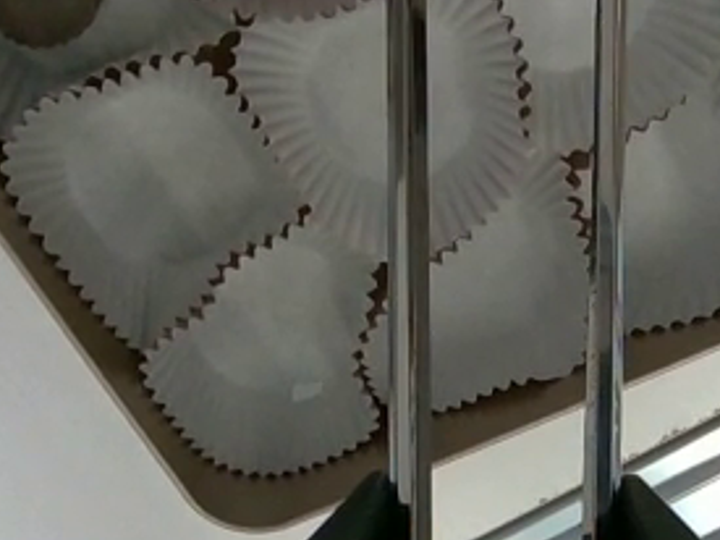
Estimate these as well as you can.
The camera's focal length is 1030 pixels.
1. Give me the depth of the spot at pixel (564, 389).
About 11.2 inches
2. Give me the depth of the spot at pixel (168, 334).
About 11.5 inches
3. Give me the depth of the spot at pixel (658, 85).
About 10.5 inches
